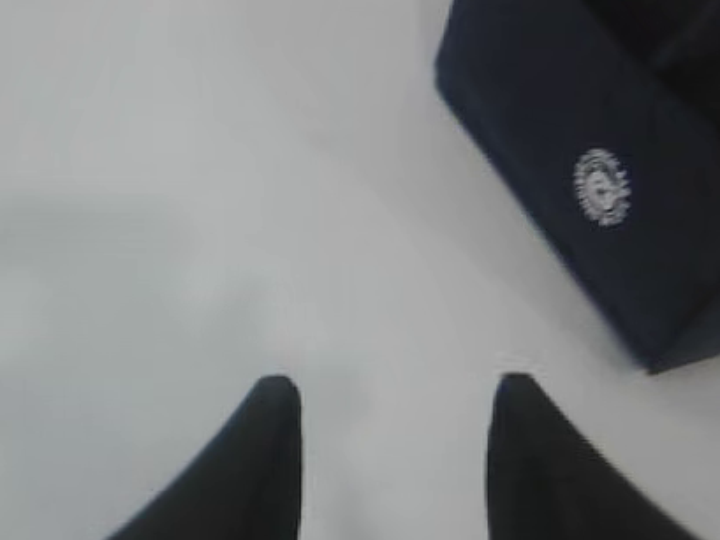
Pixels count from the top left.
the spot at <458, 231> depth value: 405 mm
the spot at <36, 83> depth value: 449 mm
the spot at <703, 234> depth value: 303 mm
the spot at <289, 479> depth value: 106 mm
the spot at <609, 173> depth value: 337 mm
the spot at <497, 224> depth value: 408 mm
